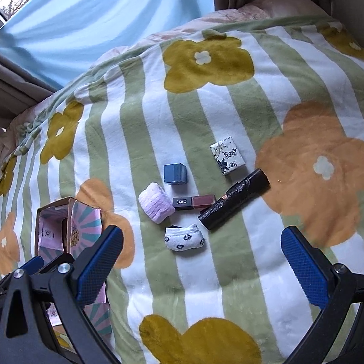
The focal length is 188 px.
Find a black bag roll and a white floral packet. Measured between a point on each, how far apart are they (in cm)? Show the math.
Black bag roll: at (234, 199), depth: about 32.1 cm
White floral packet: at (227, 155), depth: about 34.0 cm
Gap across the image: about 7.9 cm
Depth gap = 34.0 - 32.1 = 1.9 cm
Distance = sqrt(gap across the image^2 + depth gap^2) = sqrt(7.9^2 + 1.9^2) = 8.1 cm
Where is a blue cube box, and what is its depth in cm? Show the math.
Position in the image: (175, 174)
Opposite edges: (163, 175), (186, 173)
Size in pixels = sqrt((186 - 163)^2 + (175 - 173)^2) = 23 px
Real size: about 4.5 cm
Distance = focal length * real size / size in pixels = 188 * 4.5 / 23 = 36.8 cm
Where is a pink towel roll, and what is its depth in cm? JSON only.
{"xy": [156, 202], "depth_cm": 33.2}
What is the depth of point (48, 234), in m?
0.345
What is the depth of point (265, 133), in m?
0.347
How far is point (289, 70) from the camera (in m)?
0.332
